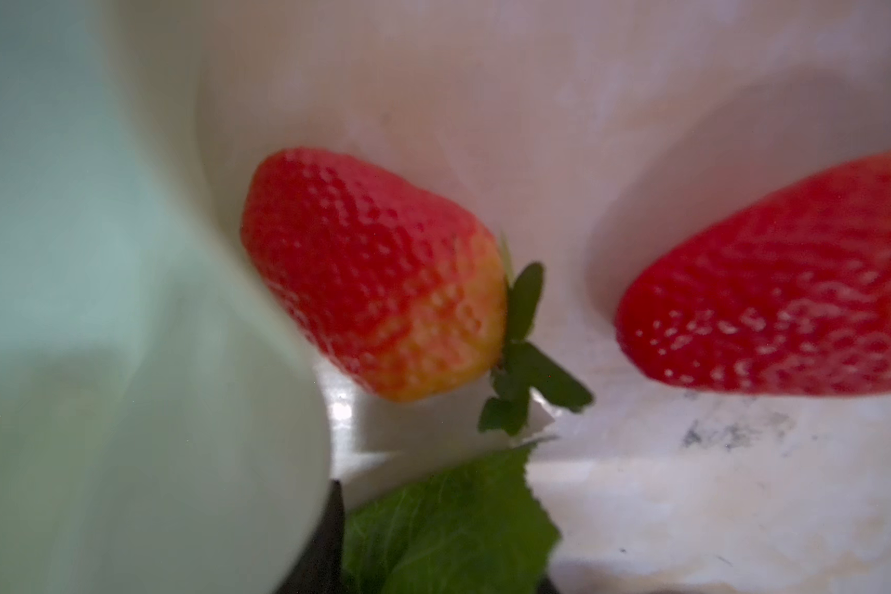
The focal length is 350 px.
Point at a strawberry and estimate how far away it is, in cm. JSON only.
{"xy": [776, 306], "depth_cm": 6.0}
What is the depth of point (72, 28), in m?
0.078
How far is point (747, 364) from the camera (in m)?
0.065
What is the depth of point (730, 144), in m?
0.074
